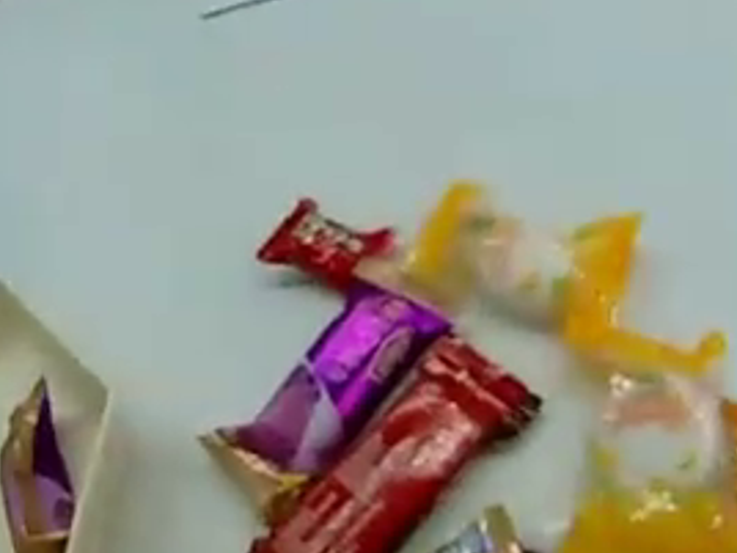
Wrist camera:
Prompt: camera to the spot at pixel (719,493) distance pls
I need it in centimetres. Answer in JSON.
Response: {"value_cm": 11.8}

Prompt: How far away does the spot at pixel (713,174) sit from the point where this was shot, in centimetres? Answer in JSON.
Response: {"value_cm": 19.7}

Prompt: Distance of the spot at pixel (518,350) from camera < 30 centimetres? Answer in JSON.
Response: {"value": true}

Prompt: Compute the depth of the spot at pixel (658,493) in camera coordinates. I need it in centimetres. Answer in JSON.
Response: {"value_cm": 12.1}

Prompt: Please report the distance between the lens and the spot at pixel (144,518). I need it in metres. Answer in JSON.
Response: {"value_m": 0.168}

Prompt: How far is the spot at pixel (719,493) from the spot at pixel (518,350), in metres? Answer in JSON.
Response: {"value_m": 0.073}

